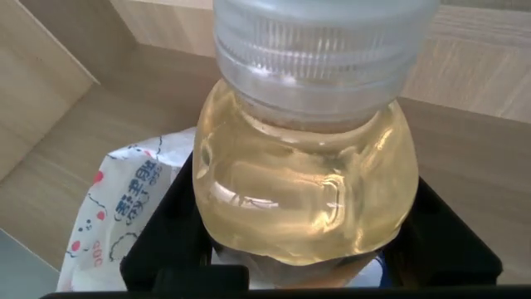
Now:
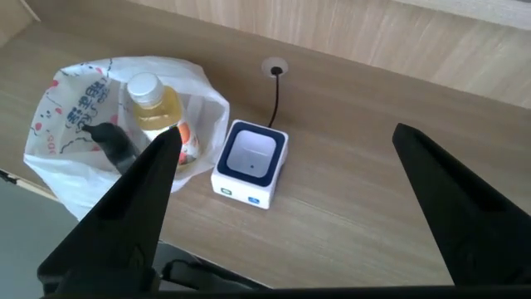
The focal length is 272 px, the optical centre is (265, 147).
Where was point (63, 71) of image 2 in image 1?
[111, 155]
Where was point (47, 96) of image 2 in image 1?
[90, 197]
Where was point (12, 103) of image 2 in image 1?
[68, 182]
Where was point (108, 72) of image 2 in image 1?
[157, 155]
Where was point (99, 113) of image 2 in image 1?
[150, 197]
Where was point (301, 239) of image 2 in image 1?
out of view
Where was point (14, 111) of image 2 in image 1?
[68, 193]
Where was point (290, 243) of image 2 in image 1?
out of view
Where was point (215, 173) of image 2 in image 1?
out of view
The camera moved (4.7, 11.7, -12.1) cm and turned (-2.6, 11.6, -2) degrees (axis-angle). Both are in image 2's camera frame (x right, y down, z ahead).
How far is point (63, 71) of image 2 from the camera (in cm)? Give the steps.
Same point in image 1: (111, 155)
Lens distortion: small
With the camera's turn undone = (111, 155) rotated by (2.6, -11.6, 2) degrees = (28, 136)
Disparity in y = 136 - 71 = 65 px
Pixels from centre = 136 - 147 = -11 px
Depth = (focal length * move down - pixels from centre * move ahead) / disparity = (272 * 11.7 - (-11) * (-12.1)) / 65 = (3182.4 - 133.1) / 65 = 3049.3 / 65 = 46.9 cm
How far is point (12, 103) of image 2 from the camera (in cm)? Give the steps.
Same point in image 1: (68, 182)
Lens distortion: small
With the camera's turn undone = (68, 182) rotated by (2.6, -11.6, 2) degrees = (-32, 166)
Disparity in y = 166 - 103 = 63 px
Pixels from centre = 166 - 147 = 19 px
Depth = (focal length * move down - pixels from centre * move ahead) / disparity = (272 * 11.7 - 19 * (-12.1)) / 63 = (3182.4 - (-229.9)) / 63 = 3412.3 / 63 = 54.2 cm
